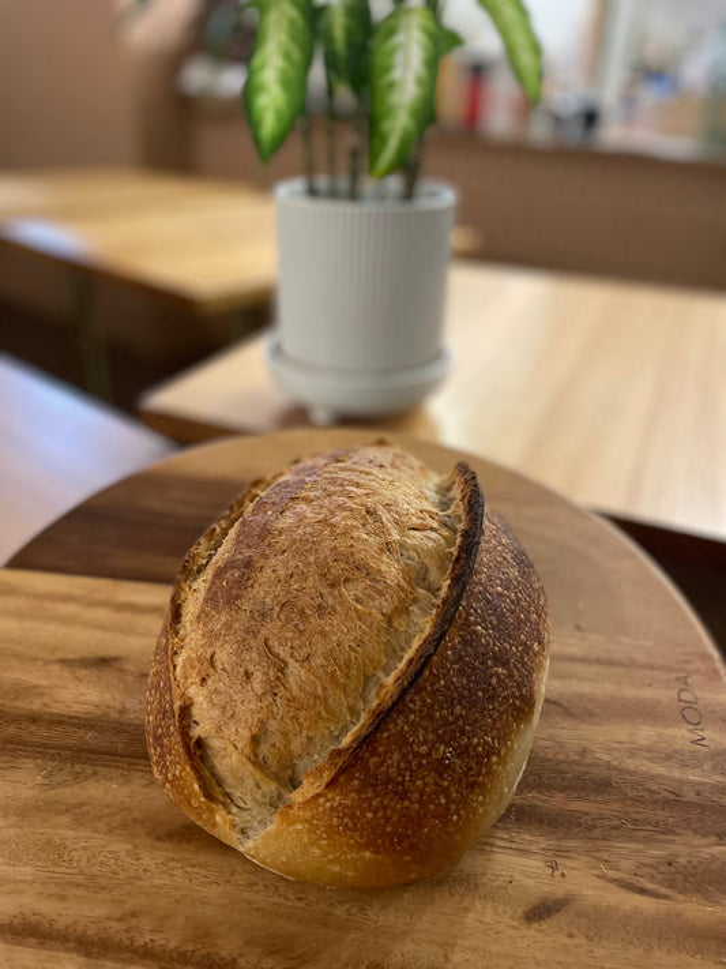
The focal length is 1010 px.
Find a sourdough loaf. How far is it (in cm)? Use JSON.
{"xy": [352, 669], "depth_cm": 49.4}
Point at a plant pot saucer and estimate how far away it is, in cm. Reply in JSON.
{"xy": [353, 386], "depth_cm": 75.9}
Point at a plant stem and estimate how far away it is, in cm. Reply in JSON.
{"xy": [331, 143], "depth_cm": 72.9}
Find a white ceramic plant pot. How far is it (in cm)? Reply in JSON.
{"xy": [360, 299], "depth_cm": 73.8}
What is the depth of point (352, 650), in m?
0.496
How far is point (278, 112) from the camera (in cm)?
63.1
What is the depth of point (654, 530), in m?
0.694
